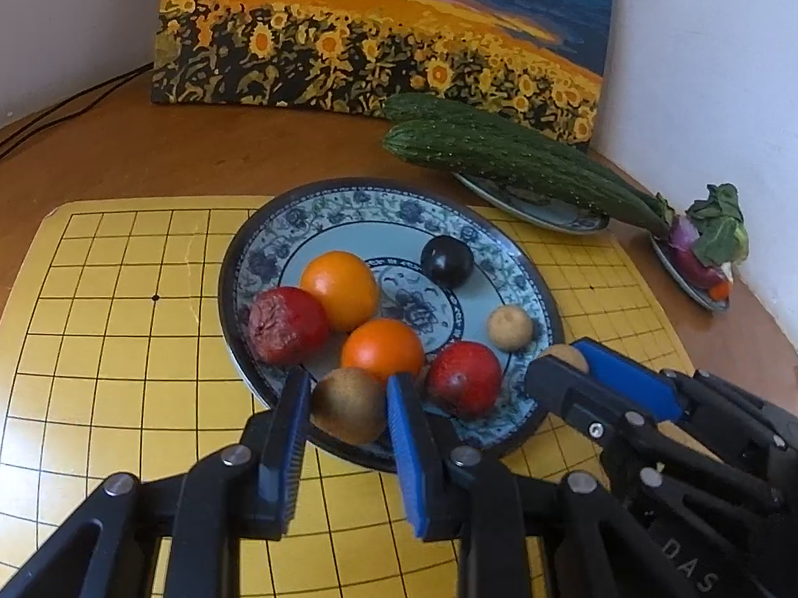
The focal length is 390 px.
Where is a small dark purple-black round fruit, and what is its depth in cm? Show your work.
Pixel: (447, 261)
Edges: (424, 246), (470, 276)
Size in pixels = √((470 - 424)² + (276 - 246)²) = 55 px
Real size ≈ 2.9 cm
Distance from the camera = focal length × real size / size in pixels = 390 × 2.9 / 55 = 20.6 cm
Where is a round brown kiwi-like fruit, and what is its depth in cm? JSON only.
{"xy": [349, 405], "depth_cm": 11.8}
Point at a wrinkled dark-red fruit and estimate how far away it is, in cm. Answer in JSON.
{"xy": [287, 324], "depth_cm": 13.9}
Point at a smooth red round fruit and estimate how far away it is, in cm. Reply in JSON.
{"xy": [464, 378], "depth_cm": 14.0}
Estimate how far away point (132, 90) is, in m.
0.330
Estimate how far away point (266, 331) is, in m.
0.140
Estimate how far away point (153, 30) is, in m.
0.321
